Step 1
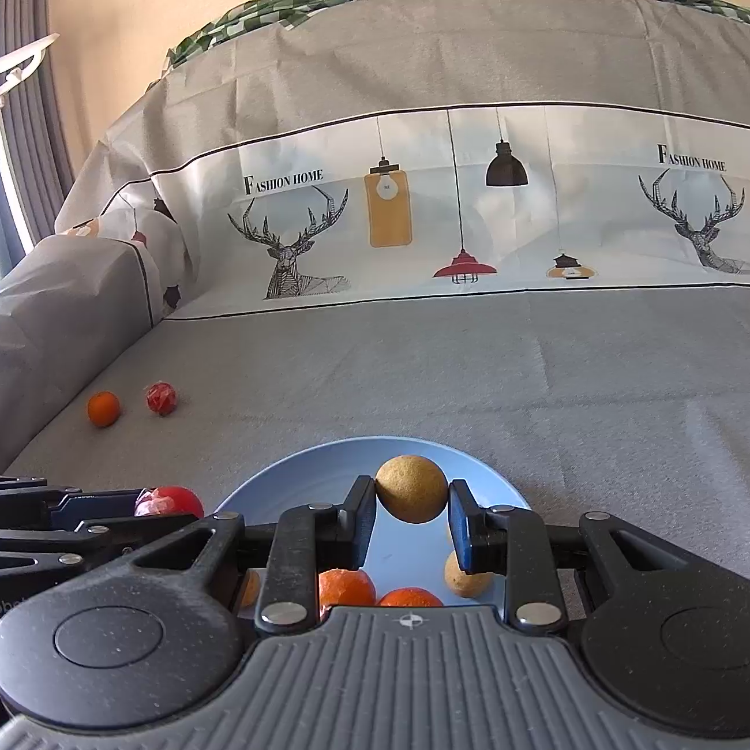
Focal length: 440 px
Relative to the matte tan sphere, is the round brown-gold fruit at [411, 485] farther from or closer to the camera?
closer
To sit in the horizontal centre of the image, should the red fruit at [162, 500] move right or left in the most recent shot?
right
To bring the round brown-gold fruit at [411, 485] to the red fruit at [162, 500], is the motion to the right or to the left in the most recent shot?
left
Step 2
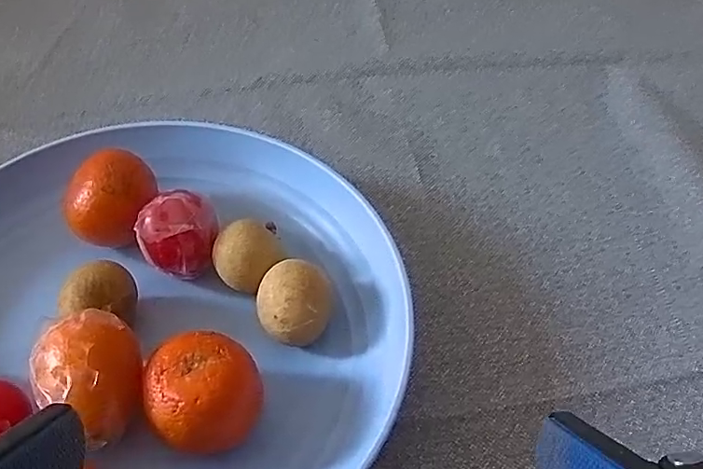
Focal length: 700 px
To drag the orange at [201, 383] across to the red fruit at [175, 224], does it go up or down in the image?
up
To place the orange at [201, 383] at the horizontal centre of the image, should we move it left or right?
right
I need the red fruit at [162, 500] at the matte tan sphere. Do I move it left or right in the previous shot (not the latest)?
right
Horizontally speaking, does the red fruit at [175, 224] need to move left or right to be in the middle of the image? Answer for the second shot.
right
